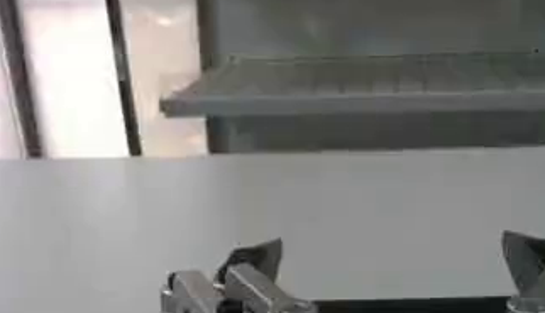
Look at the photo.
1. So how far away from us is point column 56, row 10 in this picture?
1830 mm
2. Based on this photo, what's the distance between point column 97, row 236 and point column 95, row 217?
35 mm
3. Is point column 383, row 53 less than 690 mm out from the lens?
nope
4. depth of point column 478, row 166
502 mm
